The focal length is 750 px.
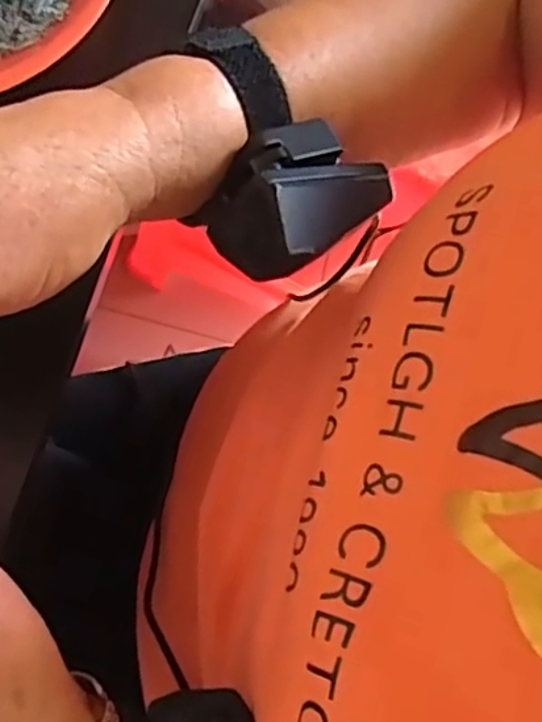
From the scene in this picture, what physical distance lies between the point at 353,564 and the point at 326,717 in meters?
0.036

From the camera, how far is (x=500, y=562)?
0.174m

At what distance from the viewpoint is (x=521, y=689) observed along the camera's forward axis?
16.4 centimetres

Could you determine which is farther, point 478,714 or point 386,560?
point 386,560

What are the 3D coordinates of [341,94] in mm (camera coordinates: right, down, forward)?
(24, -95, 268)

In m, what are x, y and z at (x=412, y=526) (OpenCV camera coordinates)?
(0.034, 0.041, 0.193)

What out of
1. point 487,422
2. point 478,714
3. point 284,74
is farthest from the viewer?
point 284,74

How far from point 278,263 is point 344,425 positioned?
0.054 m

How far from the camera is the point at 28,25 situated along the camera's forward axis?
33.2 centimetres

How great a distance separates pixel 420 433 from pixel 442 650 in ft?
0.175

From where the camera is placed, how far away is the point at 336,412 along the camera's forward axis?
0.738 ft

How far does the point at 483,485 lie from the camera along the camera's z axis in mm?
183

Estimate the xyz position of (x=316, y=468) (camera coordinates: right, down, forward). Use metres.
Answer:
(0.012, 0.031, 0.221)

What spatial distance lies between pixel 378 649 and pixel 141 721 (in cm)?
8.3

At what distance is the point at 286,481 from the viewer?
0.771ft

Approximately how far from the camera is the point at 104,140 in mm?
215

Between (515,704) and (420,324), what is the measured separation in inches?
3.77

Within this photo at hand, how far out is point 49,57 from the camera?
31.8 centimetres

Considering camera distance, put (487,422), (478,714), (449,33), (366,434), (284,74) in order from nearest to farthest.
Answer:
1. (478,714)
2. (487,422)
3. (366,434)
4. (284,74)
5. (449,33)

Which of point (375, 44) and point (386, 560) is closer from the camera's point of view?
point (386, 560)

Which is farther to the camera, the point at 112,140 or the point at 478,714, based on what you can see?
the point at 112,140

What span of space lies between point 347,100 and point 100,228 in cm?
10.7

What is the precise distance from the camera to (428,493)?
0.194 metres
